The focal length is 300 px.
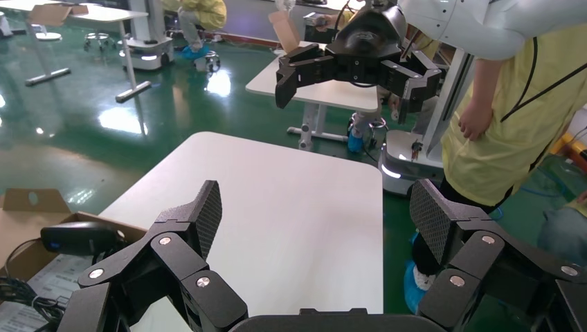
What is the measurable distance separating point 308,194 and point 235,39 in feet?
16.27

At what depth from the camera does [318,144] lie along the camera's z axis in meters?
2.54

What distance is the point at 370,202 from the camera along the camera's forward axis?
0.77 m

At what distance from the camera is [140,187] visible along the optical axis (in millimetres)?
719

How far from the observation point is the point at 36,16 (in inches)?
94.10

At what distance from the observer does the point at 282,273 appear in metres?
0.57

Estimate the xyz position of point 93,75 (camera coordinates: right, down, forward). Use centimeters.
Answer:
(-230.7, -108.3, 343.4)

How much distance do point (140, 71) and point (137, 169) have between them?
7.106 ft

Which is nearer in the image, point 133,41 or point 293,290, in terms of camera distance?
point 293,290

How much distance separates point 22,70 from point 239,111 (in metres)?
2.65

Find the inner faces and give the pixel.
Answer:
(208, 211)

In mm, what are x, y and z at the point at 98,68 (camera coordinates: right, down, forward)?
(-2386, -1233, 3641)

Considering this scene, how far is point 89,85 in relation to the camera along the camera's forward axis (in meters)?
3.20

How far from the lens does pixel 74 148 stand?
2221 mm

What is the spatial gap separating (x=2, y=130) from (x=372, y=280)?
3059mm

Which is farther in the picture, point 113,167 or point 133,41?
point 133,41

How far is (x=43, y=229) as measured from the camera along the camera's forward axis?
484 millimetres

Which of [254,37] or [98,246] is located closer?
[98,246]
